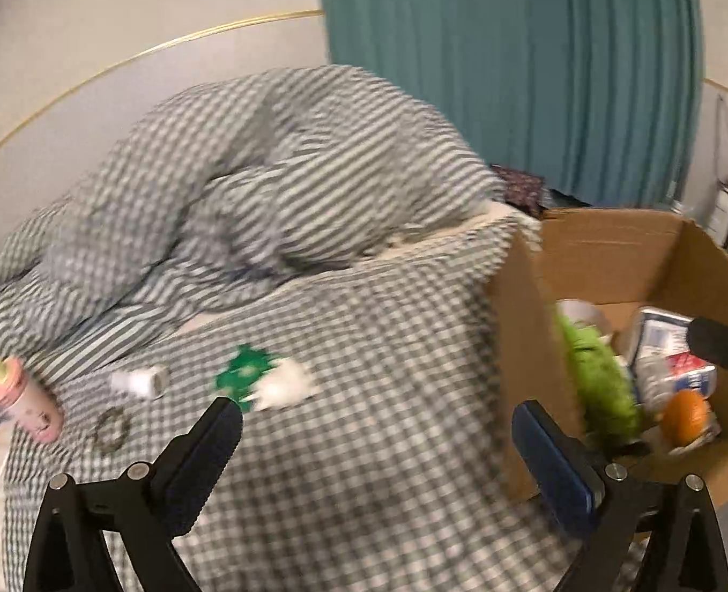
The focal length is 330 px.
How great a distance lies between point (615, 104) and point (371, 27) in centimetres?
152.6

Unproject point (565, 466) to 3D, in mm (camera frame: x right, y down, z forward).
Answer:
(52, 44, 65)

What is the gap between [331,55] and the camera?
3.571 feet

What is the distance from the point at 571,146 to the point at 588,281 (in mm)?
2079

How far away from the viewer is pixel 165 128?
352mm

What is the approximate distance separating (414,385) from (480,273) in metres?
0.216

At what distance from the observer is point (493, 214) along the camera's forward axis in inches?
23.27

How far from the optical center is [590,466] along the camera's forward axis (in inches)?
2.41

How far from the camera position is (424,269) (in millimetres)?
489

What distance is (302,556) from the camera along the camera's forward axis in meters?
0.220

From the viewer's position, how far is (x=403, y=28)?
43.92 inches

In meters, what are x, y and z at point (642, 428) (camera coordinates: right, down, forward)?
(0.279, 0.131, 0.223)

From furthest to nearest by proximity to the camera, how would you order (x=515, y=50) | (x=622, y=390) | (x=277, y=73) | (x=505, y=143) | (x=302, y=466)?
(x=505, y=143), (x=515, y=50), (x=277, y=73), (x=302, y=466), (x=622, y=390)

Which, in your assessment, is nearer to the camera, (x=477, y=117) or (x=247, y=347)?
(x=247, y=347)

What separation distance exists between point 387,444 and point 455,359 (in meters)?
0.124

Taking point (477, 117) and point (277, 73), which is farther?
point (477, 117)

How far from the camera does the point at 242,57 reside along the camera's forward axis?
930 mm

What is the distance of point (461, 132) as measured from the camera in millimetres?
1597

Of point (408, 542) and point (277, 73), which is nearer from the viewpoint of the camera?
point (408, 542)

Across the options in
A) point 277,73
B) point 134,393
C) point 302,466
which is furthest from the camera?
point 277,73

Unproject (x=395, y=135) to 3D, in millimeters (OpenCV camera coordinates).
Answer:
(51, -265, 501)

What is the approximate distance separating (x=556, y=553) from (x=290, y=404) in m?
0.310

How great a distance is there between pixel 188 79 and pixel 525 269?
127.4 centimetres
